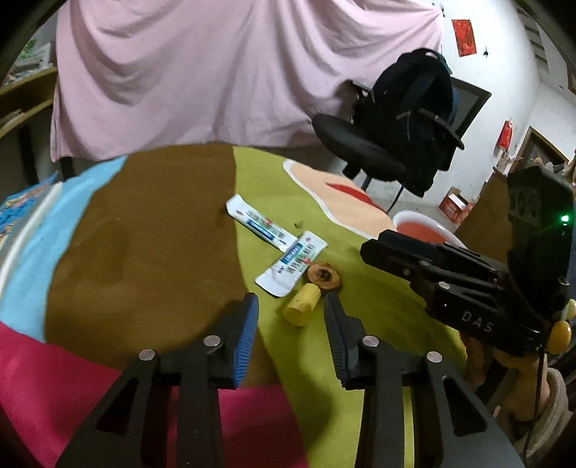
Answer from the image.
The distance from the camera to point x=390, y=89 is 593 mm.
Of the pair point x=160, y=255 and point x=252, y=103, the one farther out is point x=252, y=103.
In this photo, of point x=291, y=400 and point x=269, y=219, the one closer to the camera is point x=291, y=400.
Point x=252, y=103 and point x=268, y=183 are 795 mm apart.
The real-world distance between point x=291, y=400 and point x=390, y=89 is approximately 885 mm.
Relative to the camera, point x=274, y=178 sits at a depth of 240 mm.
